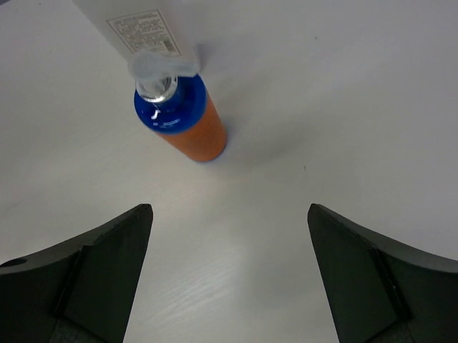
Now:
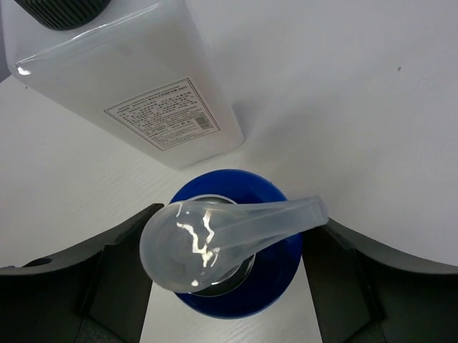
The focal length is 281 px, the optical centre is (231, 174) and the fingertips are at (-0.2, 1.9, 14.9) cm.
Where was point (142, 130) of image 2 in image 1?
[128, 41]
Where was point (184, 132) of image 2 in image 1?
[156, 50]
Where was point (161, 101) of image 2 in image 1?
[141, 22]
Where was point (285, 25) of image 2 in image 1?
out of view
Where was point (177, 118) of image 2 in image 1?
[151, 37]
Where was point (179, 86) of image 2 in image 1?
[153, 14]
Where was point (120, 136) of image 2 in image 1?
[113, 43]
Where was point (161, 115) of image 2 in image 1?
[141, 33]
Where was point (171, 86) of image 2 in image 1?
[147, 13]
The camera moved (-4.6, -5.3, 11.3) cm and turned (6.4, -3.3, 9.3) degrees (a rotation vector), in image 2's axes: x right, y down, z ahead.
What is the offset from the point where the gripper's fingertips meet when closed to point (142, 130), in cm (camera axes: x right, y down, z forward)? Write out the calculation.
Same point in image 1: (128, 41)
Lens distortion: small
Without the rotation = (128, 41) rotated by (-6.4, 3.3, -9.3) degrees = (133, 95)
Disparity in y = 95 - 130 = -35 px
Pixels from centre = 95 - 174 = -79 px
Depth = (focal length · move down - pixels from centre · move ahead) / disparity = (281 · (-5.3) - (-79) · 11.3) / (-35) = (-1489.3 - (-892.7)) / (-35) = -596.6 / (-35) = 17.0 cm
Right of the camera = (x - centre x) · depth / focal length = (142 - 231) · 17.0 / 281 = -5.4 cm
Down from the camera = (y - centre y) · depth / focal length = (130 - 174) · 17.0 / 281 = -2.7 cm
Offset = (right, down, depth) - fingertips = (-5.4, -2.7, 17.0) - (-0.2, 1.9, 14.9) = (-5.2, -4.6, 2.1) cm
Would closing now pinch that exact spot? no
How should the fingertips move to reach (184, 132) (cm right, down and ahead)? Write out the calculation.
Same point in image 1: (156, 50)
Lens distortion: small
Without the rotation = (156, 50) rotated by (-6.4, 3.3, -9.3) degrees = (160, 99)
Disparity in y = 99 - 132 = -33 px
Pixels from centre = 99 - 174 = -75 px
Depth = (focal length · move down - pixels from centre · move ahead) / disparity = (281 · (-5.3) - (-75) · 11.3) / (-33) = (-1489.3 - (-847.5)) / (-33) = -641.8 / (-33) = 19.4 cm
Right of the camera = (x - centre x) · depth / focal length = (184 - 231) · 19.4 / 281 = -3.2 cm
Down from the camera = (y - centre y) · depth / focal length = (132 - 174) · 19.4 / 281 = -2.9 cm
Offset = (right, down, depth) - fingertips = (-3.2, -2.9, 19.4) - (-0.2, 1.9, 14.9) = (-3.0, -4.8, 4.5) cm
Would closing now pinch that exact spot? no
